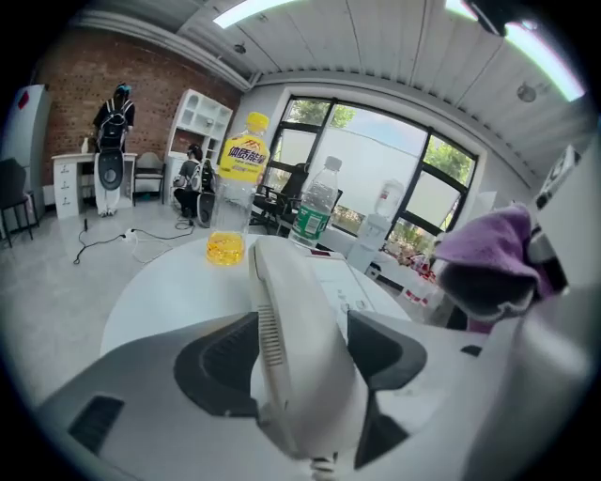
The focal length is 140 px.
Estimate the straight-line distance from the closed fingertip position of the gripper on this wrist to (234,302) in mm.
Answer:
118

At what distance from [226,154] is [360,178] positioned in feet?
8.15

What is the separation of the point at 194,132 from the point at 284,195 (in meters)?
2.35

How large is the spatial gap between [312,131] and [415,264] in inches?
115.55

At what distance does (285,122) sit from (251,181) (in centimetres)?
326.8

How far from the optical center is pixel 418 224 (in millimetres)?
1918

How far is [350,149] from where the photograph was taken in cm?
212.5

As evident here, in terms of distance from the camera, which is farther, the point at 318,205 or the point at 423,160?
the point at 423,160

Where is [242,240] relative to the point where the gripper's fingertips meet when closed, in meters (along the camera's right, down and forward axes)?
(-0.112, -0.055, 0.123)

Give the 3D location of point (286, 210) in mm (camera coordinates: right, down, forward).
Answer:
(-231, -440, 2006)

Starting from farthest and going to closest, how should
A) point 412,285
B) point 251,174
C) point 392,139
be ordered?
point 392,139
point 412,285
point 251,174

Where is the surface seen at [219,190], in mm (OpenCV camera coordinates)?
(-122, -75, 182)

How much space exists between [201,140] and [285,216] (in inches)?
101.44

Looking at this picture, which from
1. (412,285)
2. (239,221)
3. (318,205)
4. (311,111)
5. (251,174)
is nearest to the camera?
(251,174)

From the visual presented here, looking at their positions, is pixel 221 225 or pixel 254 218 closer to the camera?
pixel 221 225

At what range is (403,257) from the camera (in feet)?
6.35

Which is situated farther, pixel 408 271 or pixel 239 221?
pixel 408 271

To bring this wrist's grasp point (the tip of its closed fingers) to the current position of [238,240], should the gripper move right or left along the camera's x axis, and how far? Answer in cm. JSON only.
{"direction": "left", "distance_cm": 11.5}

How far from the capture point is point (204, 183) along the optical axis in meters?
1.54

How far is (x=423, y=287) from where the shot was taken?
51.86 inches

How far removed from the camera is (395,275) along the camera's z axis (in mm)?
1966

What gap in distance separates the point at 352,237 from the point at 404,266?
94.8cm

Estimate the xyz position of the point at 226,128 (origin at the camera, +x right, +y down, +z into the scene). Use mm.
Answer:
(-1778, -2649, 2533)

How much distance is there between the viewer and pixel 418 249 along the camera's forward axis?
1.96 metres

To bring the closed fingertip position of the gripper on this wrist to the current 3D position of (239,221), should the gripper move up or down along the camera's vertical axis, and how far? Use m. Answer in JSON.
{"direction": "up", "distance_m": 0.085}

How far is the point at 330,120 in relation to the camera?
2094 millimetres

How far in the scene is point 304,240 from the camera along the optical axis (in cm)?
30.0
